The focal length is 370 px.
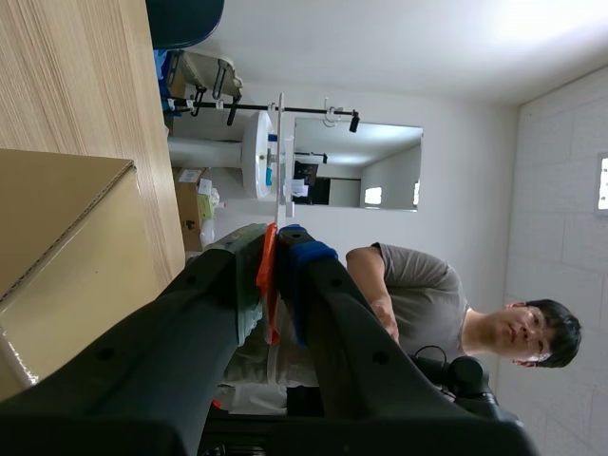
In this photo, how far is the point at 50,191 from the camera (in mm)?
147

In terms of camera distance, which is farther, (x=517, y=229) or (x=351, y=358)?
(x=517, y=229)

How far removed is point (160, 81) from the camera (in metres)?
1.785

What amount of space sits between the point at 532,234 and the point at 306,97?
1676 mm

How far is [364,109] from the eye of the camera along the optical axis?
96.97 inches

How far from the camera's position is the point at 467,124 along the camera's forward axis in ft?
8.058

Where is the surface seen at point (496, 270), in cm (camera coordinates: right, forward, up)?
(127.3, 252.0, -30.4)

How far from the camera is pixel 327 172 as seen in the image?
2.727m

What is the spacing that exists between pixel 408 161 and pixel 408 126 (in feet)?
0.804

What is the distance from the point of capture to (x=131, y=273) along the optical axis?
0.187 m

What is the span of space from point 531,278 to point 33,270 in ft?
8.602

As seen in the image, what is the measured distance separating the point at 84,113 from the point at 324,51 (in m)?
1.825

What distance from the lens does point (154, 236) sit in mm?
505

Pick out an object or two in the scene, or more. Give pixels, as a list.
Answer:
- disc [281, 161]

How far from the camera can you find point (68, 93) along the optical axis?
0.972 feet

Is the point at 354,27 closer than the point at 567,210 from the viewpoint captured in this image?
Yes

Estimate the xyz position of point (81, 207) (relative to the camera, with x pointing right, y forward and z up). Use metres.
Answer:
(-0.089, 0.143, 0.007)

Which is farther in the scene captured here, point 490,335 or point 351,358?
point 490,335
